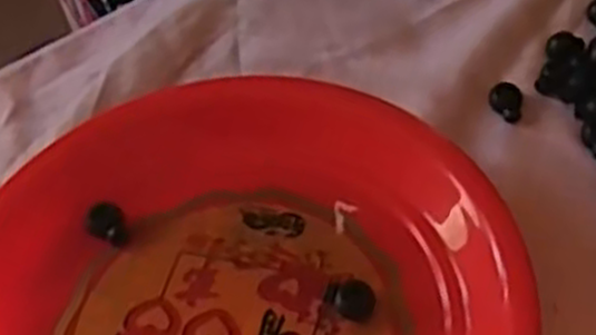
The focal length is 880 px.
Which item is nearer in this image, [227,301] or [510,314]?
[510,314]

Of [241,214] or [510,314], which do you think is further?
[241,214]

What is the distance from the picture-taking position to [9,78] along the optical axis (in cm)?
50.3

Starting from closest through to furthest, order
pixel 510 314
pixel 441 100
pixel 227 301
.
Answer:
1. pixel 510 314
2. pixel 227 301
3. pixel 441 100

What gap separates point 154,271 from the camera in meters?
0.43

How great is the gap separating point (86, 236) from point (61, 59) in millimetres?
128

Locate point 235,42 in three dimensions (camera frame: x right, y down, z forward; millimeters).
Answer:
(-36, -72, 515)

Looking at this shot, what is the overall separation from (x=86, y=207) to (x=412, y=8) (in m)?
0.22

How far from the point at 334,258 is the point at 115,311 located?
0.10 metres

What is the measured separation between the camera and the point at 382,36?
0.52 meters

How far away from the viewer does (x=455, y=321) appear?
1.287ft

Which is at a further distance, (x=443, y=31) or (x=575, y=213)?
(x=443, y=31)

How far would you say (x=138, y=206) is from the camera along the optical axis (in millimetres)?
447

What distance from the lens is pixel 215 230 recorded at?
0.44m

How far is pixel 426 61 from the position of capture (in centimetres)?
50.3

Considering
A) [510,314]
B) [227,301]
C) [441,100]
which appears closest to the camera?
[510,314]

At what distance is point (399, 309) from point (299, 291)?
48 millimetres

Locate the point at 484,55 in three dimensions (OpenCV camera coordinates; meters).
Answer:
(0.107, -0.065, 0.502)

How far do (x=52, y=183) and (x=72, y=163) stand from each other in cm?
1.3

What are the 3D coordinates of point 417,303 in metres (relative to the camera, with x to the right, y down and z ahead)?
(0.055, 0.062, 0.402)

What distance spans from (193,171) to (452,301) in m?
0.15

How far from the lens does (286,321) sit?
404 millimetres

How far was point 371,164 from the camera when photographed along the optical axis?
17.16 inches
